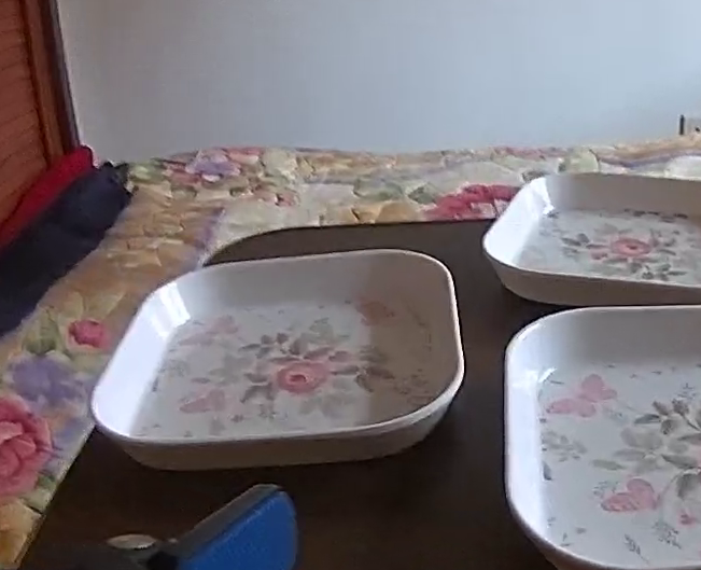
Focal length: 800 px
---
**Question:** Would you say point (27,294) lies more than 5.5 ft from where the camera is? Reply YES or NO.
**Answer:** NO

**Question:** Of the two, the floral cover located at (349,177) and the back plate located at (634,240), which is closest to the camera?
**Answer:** I'd say the back plate.

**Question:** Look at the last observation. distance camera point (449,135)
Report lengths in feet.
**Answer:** Maybe 7 ft.

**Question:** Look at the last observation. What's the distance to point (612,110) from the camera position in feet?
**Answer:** Approximately 7 ft.

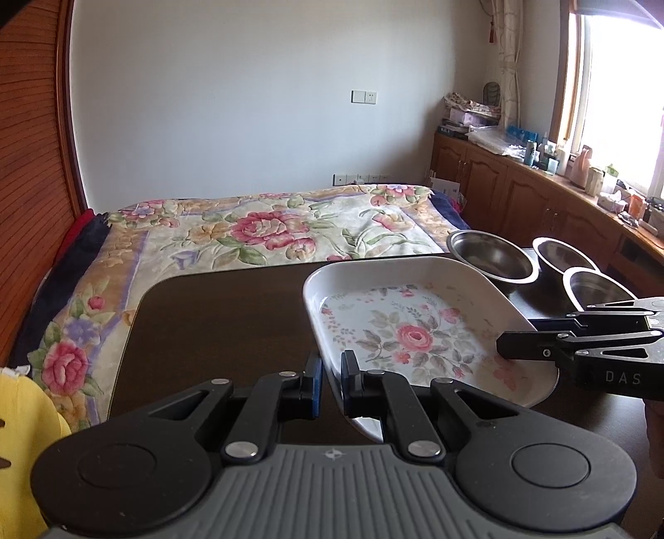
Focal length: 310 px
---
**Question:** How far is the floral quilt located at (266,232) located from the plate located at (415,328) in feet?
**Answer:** Close to 3 ft.

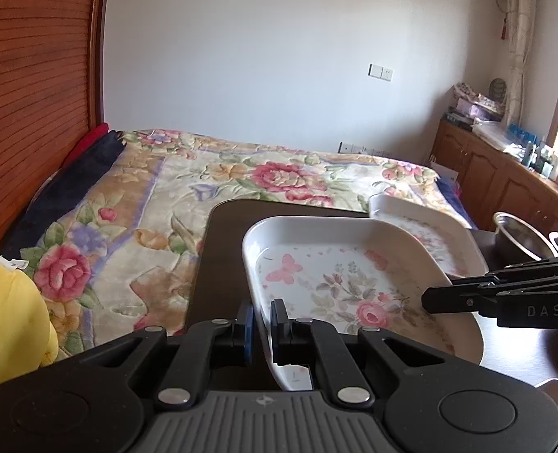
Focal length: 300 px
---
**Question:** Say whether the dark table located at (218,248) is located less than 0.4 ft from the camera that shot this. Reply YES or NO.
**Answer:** NO

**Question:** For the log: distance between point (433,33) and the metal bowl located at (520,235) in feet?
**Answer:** Roughly 6 ft in a straight line.

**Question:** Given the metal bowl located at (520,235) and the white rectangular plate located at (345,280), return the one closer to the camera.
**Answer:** The white rectangular plate is nearer.

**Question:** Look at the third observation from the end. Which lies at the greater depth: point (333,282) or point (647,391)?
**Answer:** Point (333,282), by depth.

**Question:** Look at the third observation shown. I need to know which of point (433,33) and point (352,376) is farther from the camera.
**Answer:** Point (433,33), by depth.

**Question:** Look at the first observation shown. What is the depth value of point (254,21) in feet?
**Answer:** Somewhere near 7 ft.

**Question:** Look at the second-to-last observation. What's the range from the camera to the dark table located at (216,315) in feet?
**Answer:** About 1 ft from the camera.

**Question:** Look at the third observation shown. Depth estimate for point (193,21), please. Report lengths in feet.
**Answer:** 5 ft, roughly.

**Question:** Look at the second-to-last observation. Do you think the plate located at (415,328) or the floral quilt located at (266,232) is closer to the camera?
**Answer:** The plate, I think.

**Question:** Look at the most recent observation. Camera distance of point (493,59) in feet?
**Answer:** I'd estimate 5 ft.

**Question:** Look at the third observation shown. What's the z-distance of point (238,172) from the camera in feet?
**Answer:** Estimated at 3 ft.

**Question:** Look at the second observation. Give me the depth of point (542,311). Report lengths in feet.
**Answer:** I'd say 1 ft.

